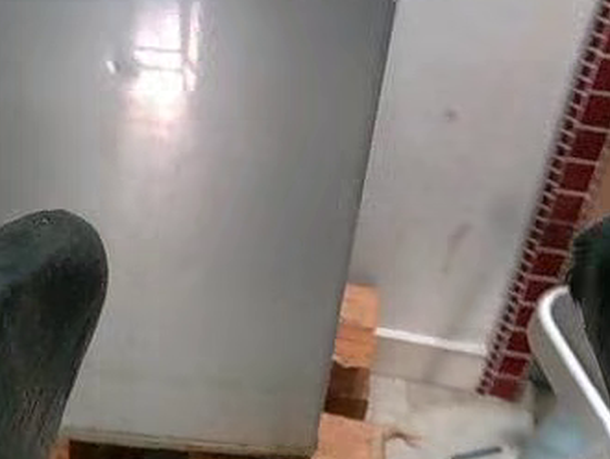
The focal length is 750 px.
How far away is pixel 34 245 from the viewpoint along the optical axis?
8.5cm

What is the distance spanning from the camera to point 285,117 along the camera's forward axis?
24.36 inches

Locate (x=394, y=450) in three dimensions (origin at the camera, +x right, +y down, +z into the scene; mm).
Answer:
(133, 329, 1137)

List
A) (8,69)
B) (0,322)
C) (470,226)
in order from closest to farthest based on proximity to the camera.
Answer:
(0,322), (8,69), (470,226)

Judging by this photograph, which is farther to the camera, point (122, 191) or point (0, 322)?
point (122, 191)

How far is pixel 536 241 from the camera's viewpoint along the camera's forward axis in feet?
3.668

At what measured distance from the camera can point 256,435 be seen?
809 mm

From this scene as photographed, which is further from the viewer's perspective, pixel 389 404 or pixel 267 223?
pixel 389 404

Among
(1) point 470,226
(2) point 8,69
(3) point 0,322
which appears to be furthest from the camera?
(1) point 470,226

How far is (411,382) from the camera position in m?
1.274

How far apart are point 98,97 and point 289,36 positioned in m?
0.163

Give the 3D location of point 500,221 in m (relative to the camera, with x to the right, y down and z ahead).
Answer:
(0.289, -0.013, 1.127)

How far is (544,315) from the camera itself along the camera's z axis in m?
0.798

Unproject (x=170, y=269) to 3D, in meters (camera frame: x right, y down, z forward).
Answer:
(-0.125, 0.036, 0.692)

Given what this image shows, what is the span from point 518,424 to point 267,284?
2.271 feet

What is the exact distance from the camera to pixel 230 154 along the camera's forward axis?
0.634 m

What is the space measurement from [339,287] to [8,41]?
1.191 ft

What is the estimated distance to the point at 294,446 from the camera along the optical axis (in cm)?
82.1

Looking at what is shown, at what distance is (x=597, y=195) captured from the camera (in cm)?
107.0

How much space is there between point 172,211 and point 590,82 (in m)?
0.625

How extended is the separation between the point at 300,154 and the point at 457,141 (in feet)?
1.609

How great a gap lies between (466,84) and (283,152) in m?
0.480
